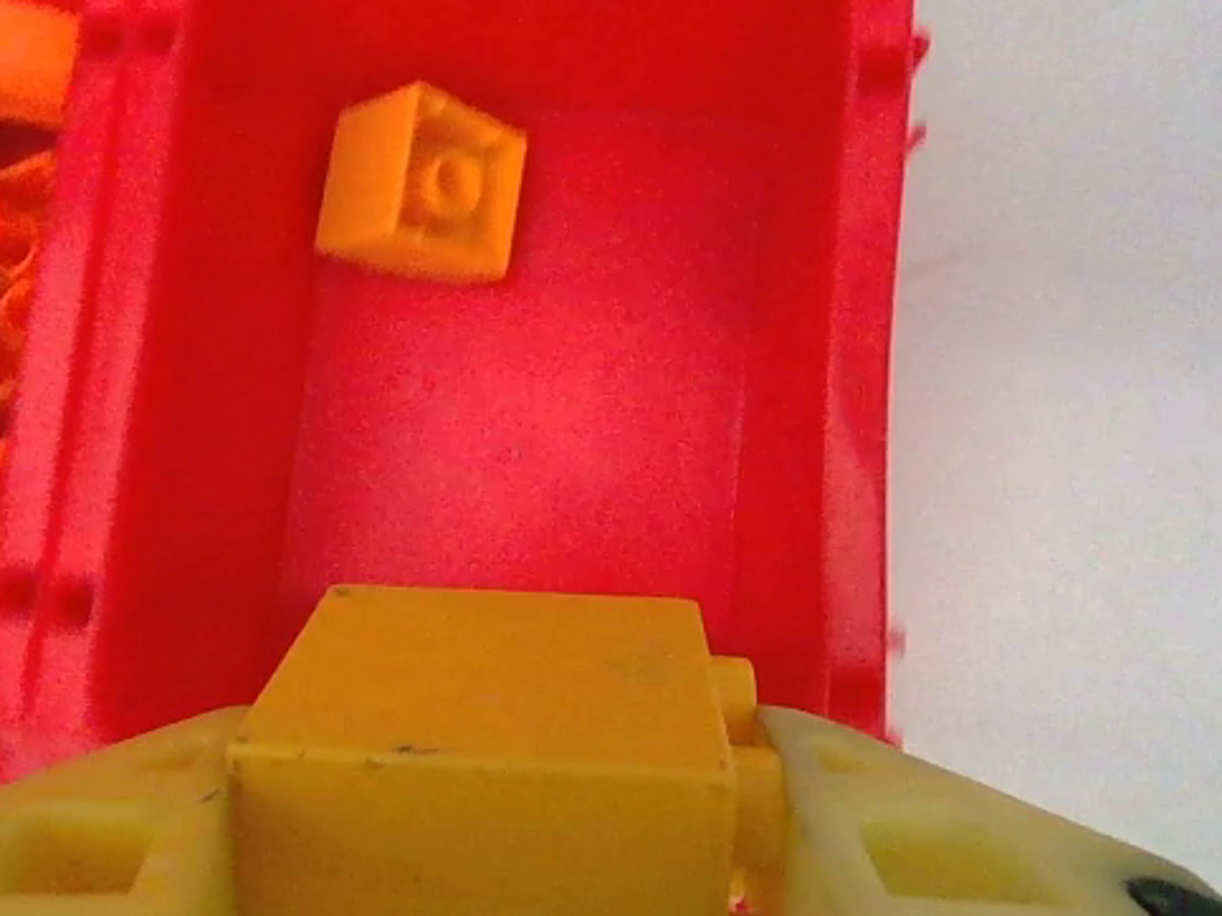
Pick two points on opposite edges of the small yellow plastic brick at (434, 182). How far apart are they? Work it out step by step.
Real span ≈ 4.0 cm
Endpoints: (331, 165), (518, 197)
Span in pixels = √((518 − 331)² + (197 − 165)²) = 190 px
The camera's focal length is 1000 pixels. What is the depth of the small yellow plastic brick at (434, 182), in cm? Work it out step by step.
Distance from the camera = focal length × real span ÷ span in pixels = 1000 × 4.0 ÷ 190 = 21.1 cm
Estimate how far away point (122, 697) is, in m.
0.151
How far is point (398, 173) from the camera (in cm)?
19.5
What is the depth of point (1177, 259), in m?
0.211
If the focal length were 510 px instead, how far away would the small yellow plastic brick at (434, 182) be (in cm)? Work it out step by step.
Distance from the camera = focal length × real span ÷ span in pixels = 510 × 4.0 ÷ 190 = 10.7 cm
